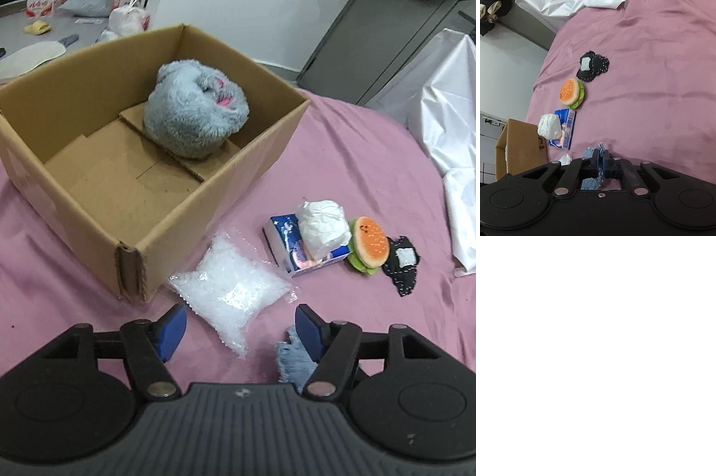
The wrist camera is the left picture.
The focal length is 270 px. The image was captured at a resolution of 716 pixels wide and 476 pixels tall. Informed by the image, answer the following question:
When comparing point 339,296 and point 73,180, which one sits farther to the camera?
point 339,296

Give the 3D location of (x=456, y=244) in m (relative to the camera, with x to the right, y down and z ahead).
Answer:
(0.354, 0.008, 0.337)

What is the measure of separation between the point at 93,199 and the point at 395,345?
20.5 cm

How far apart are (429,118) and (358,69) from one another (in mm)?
781

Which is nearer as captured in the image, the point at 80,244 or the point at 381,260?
the point at 80,244

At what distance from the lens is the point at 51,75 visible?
126mm

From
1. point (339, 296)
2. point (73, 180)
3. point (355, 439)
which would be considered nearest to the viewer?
point (355, 439)

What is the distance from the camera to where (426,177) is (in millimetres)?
416

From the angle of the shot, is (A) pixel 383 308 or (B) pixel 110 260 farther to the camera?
(A) pixel 383 308

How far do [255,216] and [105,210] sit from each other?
0.408ft

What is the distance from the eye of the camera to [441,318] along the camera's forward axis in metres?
0.26

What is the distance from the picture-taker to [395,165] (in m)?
0.38

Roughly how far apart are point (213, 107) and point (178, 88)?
3.0cm

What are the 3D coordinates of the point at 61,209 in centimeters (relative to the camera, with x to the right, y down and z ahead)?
(-7.7, -1.3, 10.1)

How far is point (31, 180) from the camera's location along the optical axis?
10.5cm

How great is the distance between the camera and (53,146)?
175 mm

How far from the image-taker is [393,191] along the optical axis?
34.2cm

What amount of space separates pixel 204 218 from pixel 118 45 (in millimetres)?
158

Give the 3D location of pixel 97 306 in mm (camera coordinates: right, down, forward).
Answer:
(-89, 43, 152)

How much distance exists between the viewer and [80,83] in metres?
0.15

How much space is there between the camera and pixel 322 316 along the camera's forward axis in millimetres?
207

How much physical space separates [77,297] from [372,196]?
31.6 centimetres

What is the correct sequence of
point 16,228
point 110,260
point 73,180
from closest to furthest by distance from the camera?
point 110,260
point 16,228
point 73,180
